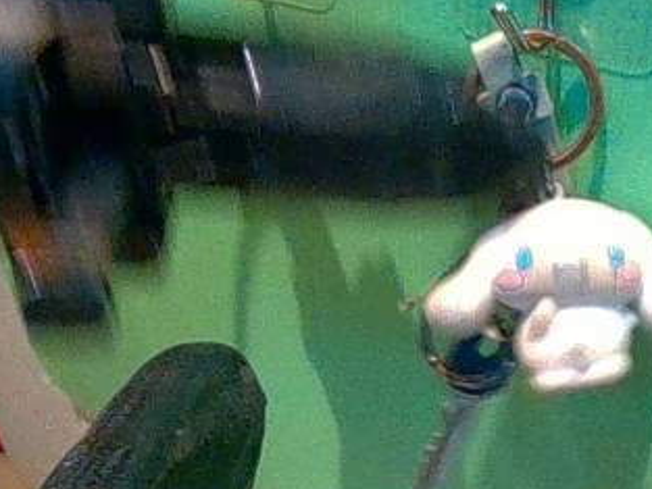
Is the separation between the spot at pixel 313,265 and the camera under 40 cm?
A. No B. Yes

B

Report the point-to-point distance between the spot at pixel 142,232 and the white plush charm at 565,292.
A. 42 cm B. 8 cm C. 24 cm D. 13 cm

B

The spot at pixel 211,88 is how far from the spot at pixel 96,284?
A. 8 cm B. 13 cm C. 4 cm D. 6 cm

C

